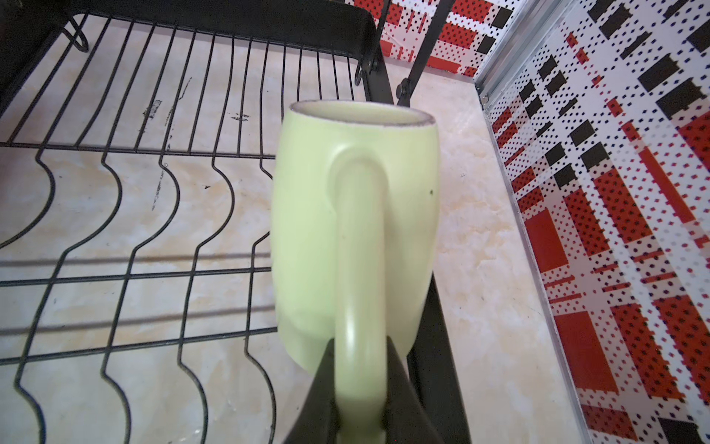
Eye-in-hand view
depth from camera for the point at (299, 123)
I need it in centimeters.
Approx. 9.2 cm.
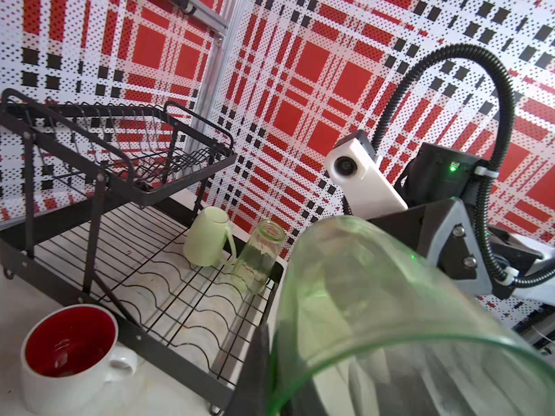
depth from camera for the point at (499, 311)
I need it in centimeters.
Approx. 59.6 cm.
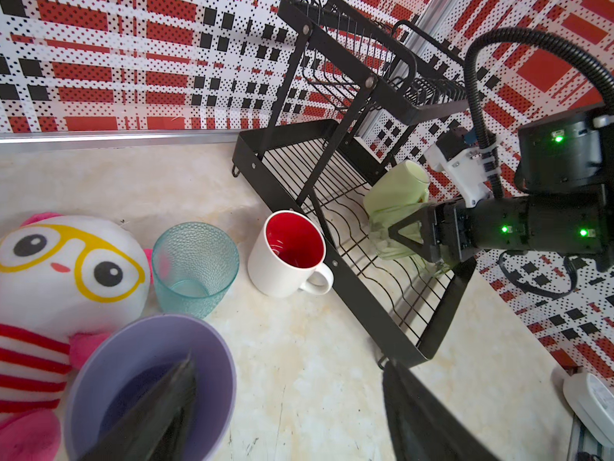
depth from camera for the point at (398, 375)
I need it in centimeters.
Approx. 8.5 cm.
